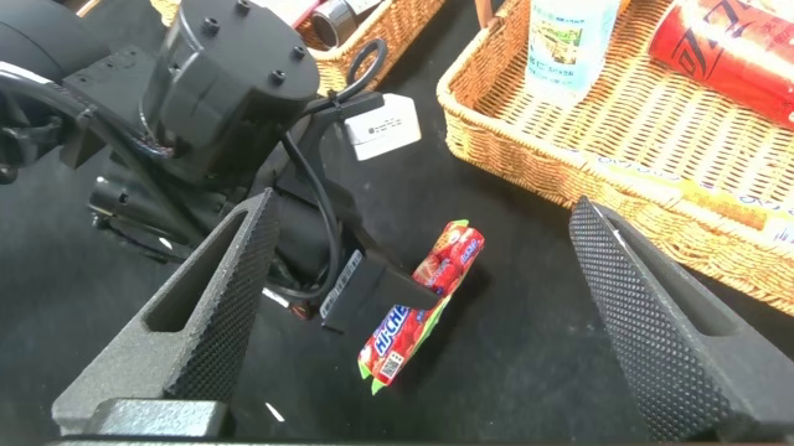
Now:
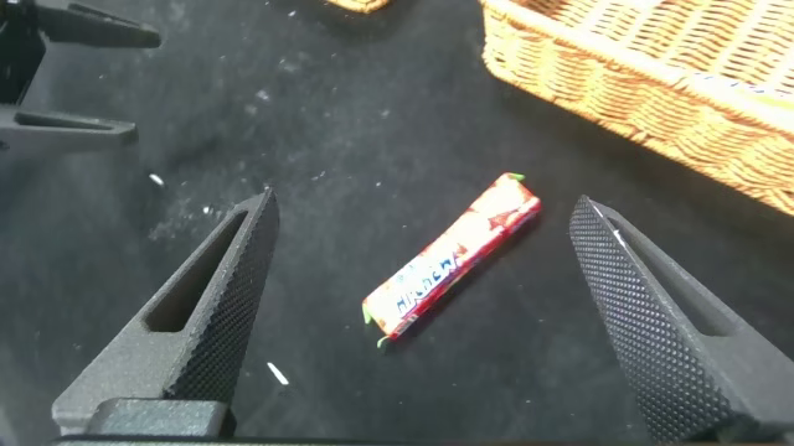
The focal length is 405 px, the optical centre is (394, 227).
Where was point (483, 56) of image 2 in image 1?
[446, 140]
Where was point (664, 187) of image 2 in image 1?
hidden
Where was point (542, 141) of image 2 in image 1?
[494, 208]
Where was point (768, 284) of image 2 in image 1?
hidden
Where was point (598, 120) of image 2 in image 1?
[537, 191]
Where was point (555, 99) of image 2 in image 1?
[503, 175]
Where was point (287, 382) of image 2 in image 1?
[283, 419]
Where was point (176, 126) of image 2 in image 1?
hidden
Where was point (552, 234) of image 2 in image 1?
[505, 282]
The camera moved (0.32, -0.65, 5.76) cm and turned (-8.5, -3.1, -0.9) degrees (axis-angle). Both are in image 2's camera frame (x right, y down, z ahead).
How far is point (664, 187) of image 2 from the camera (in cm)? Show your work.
Match in image 1: hidden, so can't triangulate
Depth ≈ 24.3 cm
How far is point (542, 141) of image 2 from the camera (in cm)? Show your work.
Match in image 1: (494, 208)
Lens distortion: small
Without the rotation = (494, 208) rotated by (8.5, 3.1, 0.9) degrees = (520, 148)
Disparity in x = 520 - 542 = -22 px
Pixels from centre = 520 - 394 = 126 px
Depth = (focal length · move right - pixels from centre · move ahead) / disparity = (405 · 0.32 - 126 · 5.76) / (-22) = (129.6 - 725.76) / (-22) = -596.16 / (-22) = 27.1 cm
